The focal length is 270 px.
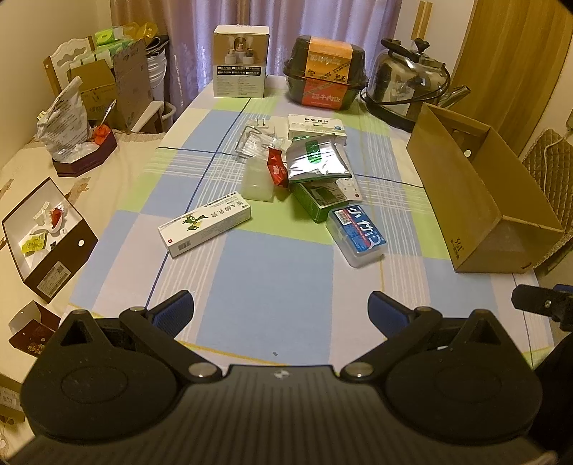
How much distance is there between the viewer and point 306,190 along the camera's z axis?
1.281 feet

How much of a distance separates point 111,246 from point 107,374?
1.124 ft

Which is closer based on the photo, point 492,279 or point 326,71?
point 492,279

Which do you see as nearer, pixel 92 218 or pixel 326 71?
pixel 326 71

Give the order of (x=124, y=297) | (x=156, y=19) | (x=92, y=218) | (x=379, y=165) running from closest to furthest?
(x=124, y=297) → (x=379, y=165) → (x=92, y=218) → (x=156, y=19)

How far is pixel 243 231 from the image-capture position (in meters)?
0.369

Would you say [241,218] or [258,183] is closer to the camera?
[241,218]

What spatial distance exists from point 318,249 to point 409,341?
29.2 cm

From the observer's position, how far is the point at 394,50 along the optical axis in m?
0.487

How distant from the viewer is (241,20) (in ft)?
3.852

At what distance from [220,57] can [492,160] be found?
2.288 ft

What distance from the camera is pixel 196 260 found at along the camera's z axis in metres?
0.332

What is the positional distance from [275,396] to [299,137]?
0.516 meters

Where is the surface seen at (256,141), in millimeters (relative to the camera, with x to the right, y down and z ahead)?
(-45, -158, 467)

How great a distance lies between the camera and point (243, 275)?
32.6 cm

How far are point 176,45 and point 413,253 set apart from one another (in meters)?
1.745

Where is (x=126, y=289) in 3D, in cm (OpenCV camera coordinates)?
(-19.7, 7.7, 29.2)

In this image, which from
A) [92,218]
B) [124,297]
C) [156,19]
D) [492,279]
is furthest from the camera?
[156,19]

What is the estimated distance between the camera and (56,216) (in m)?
0.627

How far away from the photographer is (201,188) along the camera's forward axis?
417mm

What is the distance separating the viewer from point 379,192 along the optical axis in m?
0.453

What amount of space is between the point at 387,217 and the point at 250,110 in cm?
40.3

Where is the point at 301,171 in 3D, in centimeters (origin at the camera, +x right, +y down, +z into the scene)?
(2.5, -7.5, 34.8)
